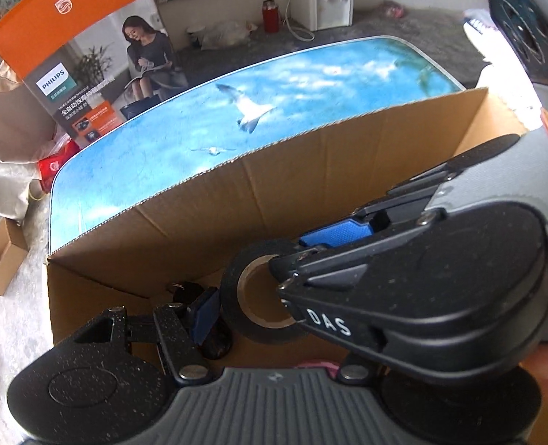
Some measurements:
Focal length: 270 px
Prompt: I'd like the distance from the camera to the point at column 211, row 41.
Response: ~118.8 cm

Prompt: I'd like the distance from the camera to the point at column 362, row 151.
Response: ~15.7 cm

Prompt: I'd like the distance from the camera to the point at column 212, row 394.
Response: ~5.0 cm

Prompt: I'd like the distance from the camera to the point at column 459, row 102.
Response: ~14.2 cm

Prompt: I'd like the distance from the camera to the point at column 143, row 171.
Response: ~28.2 cm

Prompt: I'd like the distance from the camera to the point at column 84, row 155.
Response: ~31.5 cm

